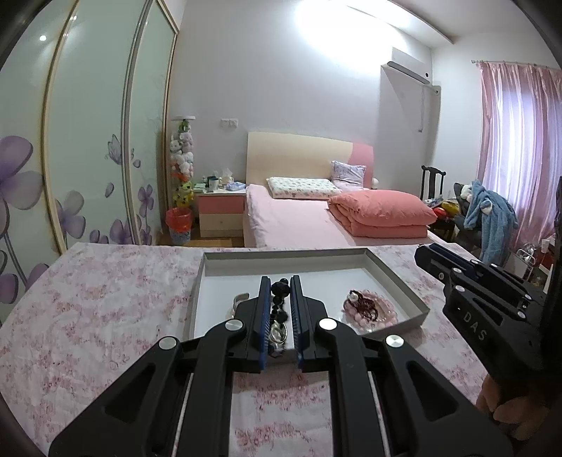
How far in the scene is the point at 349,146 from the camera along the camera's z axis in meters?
2.26

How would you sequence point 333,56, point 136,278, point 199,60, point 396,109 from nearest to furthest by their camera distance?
1. point 136,278
2. point 199,60
3. point 333,56
4. point 396,109

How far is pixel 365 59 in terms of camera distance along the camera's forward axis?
6.279 feet

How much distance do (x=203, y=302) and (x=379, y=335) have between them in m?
0.25

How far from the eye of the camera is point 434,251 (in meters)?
0.14

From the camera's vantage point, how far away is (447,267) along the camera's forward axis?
12.3 cm

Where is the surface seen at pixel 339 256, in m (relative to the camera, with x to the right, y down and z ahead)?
(0.117, 0.055, 0.419)

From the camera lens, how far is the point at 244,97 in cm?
192.2

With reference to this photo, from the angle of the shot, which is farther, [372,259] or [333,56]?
[333,56]

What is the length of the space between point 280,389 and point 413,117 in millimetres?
3319

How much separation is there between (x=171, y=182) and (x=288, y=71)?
1704 millimetres

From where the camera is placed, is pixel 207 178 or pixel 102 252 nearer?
pixel 102 252

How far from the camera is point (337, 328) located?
0.07m

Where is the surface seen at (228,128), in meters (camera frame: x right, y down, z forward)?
(-0.528, -1.022, 2.021)

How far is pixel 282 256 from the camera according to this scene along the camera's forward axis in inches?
15.54

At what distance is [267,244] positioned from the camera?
1.14 m

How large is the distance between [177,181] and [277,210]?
1.13 metres
